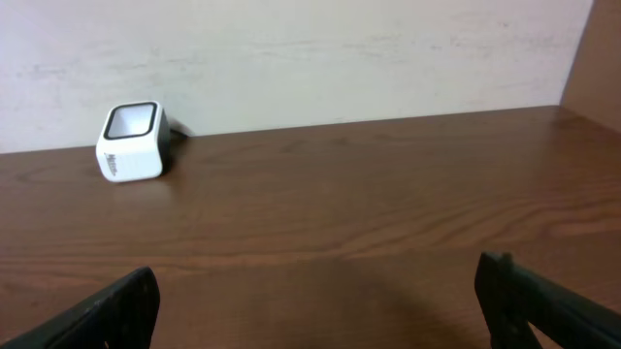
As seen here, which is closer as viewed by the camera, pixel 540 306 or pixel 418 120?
pixel 540 306

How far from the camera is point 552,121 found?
1.831 feet

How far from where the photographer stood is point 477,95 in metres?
0.597

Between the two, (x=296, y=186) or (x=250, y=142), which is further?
(x=250, y=142)

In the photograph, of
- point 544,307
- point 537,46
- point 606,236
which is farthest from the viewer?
point 537,46

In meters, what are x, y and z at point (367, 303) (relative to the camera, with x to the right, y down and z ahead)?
(0.051, 0.112, 0.269)

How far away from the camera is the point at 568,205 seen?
36.1 centimetres

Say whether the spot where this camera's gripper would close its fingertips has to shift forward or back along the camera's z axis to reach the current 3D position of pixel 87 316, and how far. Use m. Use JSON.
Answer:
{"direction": "back", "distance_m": 0.027}

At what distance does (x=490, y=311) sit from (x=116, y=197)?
474 millimetres

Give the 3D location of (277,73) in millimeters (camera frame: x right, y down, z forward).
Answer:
(-52, -176, 552)

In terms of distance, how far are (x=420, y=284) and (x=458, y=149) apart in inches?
11.10

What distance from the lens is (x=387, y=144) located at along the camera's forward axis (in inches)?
20.49

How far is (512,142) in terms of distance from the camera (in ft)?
1.640

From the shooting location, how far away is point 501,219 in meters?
0.347

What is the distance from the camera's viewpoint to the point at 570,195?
1.237ft

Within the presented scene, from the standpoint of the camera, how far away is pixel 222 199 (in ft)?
1.366

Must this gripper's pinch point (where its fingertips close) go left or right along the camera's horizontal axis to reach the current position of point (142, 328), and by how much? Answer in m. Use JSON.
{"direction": "left", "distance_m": 0.046}

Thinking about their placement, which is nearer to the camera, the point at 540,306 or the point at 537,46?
the point at 540,306

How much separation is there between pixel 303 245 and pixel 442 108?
0.431m

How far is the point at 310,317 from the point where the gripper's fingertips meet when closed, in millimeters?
187

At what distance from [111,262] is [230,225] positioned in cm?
12.9

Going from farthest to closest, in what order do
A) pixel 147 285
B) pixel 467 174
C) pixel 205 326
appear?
pixel 467 174
pixel 205 326
pixel 147 285

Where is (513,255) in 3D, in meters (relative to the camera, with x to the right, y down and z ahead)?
(0.200, 0.080, 0.303)

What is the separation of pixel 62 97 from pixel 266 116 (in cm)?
35.8

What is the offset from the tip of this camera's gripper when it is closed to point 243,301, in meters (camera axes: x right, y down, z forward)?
(-0.057, 0.080, 0.184)

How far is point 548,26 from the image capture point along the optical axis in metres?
0.543

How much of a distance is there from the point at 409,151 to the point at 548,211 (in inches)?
7.77
